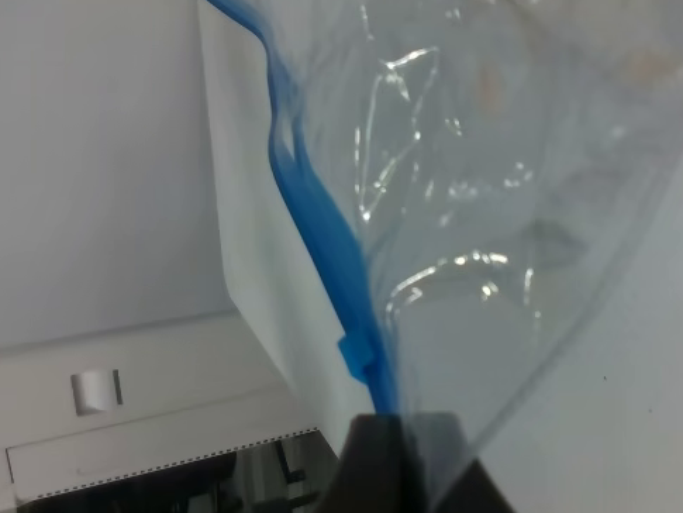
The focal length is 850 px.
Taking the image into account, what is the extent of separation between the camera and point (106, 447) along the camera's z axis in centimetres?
119.9

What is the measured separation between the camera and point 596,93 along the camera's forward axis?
26.6 centimetres

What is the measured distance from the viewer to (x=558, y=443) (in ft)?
1.055

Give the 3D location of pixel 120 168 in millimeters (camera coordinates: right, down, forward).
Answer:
(-215, -86, 840)

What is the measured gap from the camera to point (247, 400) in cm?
123.2

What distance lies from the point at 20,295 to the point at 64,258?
6.1 cm

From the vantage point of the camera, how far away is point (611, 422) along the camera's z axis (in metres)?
0.289

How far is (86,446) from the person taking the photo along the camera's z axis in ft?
3.896

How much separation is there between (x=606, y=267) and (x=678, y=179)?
4.5 cm

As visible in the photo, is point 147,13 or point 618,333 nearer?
point 618,333

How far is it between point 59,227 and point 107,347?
297mm

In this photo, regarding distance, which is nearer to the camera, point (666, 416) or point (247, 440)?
point (666, 416)

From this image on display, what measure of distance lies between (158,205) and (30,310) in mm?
177

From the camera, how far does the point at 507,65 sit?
0.304 meters

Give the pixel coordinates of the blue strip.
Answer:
(317, 231)

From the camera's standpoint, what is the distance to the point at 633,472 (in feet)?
0.926

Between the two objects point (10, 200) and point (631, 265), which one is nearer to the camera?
point (631, 265)

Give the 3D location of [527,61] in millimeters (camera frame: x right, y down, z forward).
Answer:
(65, -68, 295)
